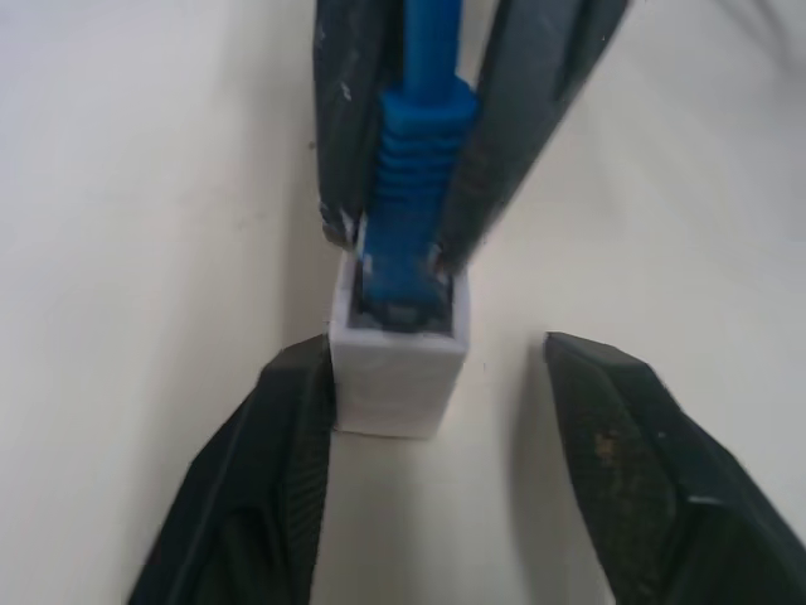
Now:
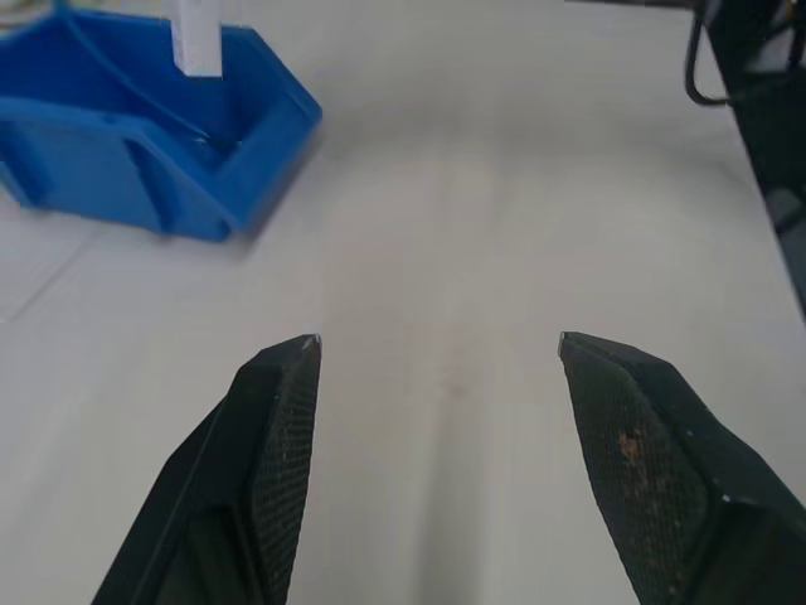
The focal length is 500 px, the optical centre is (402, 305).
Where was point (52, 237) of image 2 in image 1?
out of view
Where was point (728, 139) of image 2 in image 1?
out of view
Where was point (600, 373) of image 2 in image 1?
on the gripper
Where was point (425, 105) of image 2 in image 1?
out of view
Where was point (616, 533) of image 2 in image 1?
on the gripper
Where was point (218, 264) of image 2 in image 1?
out of view
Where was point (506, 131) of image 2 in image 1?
out of view
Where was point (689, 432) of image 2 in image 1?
on the gripper
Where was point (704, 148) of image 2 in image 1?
out of view
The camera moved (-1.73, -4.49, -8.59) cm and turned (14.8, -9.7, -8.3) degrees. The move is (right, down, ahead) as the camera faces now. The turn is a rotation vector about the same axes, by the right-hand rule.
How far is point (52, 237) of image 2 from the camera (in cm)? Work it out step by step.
In image 1: out of view, so can't triangulate
Depth by eye ≈ 28.8 cm
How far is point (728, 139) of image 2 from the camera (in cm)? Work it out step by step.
In image 1: out of view, so can't triangulate
Depth by eye ≈ 35.1 cm
